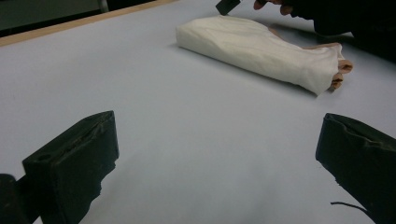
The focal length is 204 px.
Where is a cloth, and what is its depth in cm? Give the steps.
Position in the image: (261, 46)
Opposite edges: (191, 21), (342, 74)
Span in the image = √((342 - 191)² + (74 - 21)²) = 160 px
True span ≈ 20.6 cm
Distance from the camera = focal length · true span / span in the image = 204 · 20.6 / 160 = 26.3 cm
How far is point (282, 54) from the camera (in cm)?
24.3
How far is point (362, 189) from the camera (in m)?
0.069
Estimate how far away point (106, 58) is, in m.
0.277
